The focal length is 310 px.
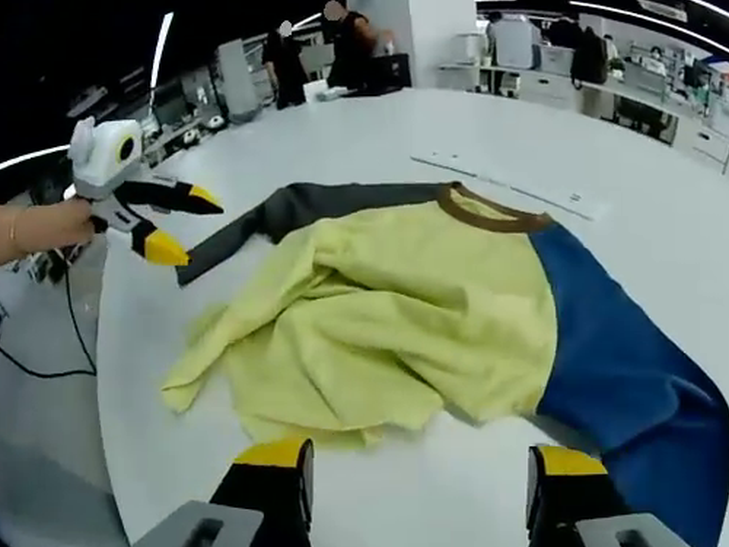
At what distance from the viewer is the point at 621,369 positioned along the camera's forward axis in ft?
0.483

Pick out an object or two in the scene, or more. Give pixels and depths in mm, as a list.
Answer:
- long-sleeved cotton garment (420,315): 214 mm

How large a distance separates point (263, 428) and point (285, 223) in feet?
0.831

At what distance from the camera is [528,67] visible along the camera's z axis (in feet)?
5.474

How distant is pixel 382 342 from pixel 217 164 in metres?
0.823

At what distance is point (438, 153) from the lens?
0.480 m

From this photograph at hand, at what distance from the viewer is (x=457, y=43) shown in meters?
1.936

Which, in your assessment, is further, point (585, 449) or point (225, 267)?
point (225, 267)

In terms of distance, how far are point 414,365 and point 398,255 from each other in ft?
0.414

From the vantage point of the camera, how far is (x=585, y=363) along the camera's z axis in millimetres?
162

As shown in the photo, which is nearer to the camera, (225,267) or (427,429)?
(427,429)

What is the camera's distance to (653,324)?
16.7 cm

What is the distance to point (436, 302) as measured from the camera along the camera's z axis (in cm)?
21.6

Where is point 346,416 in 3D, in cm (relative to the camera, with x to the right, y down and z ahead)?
(-1.4, 8.8, 17.7)

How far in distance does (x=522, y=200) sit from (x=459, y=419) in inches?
11.07

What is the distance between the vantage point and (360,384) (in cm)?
19.6

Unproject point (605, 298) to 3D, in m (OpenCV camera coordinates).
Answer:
(0.199, 0.017, 0.199)

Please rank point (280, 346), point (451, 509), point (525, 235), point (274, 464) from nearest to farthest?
point (274, 464) → point (451, 509) → point (280, 346) → point (525, 235)
